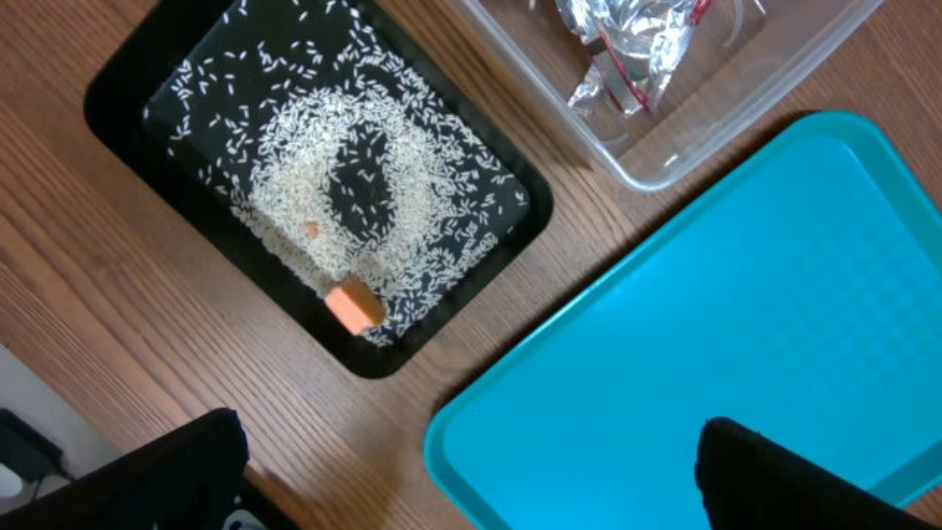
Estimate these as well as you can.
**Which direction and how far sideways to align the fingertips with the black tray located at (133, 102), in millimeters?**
About 234 mm to the left, I think.

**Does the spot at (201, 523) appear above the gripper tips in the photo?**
No.

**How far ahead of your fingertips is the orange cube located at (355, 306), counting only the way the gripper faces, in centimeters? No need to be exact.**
21 cm ahead.

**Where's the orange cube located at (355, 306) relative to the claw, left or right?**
Pretty sure it's left.

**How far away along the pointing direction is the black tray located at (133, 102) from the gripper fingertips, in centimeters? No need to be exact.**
Approximately 27 cm.

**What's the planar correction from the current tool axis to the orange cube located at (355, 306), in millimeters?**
You'd move 79 mm to the left and 94 mm down.

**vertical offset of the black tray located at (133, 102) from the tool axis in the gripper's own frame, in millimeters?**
The TCP, moving up or down in the end effector's frame to center on the black tray located at (133, 102), needs to go 30 mm up.

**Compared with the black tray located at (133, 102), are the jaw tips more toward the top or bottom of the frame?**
The jaw tips are nearer the bottom of the frame than the black tray located at (133, 102).

